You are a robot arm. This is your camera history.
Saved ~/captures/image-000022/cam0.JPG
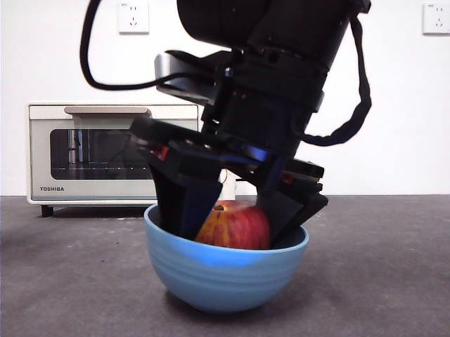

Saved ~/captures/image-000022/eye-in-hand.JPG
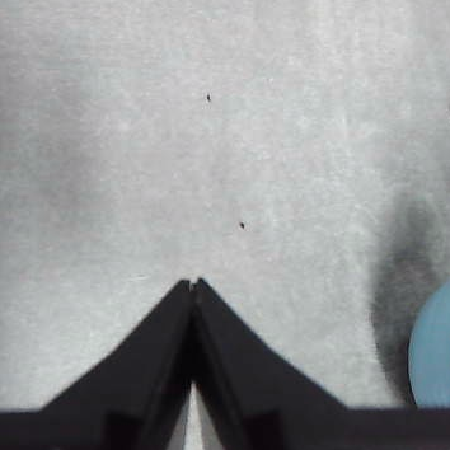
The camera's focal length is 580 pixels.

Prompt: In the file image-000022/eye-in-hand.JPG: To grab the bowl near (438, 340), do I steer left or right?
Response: Right

